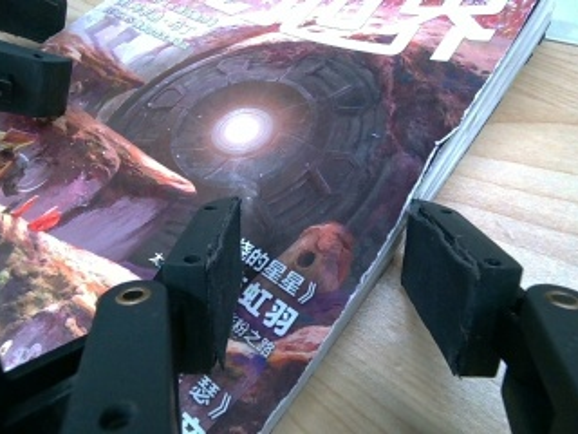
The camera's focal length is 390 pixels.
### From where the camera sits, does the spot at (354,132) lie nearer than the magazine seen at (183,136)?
Yes

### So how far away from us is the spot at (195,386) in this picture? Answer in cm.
8.3

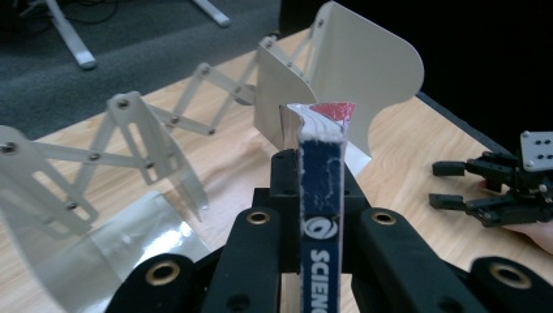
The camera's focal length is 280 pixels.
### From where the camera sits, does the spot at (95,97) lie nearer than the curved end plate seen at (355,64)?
No

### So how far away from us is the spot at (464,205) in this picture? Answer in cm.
34.9

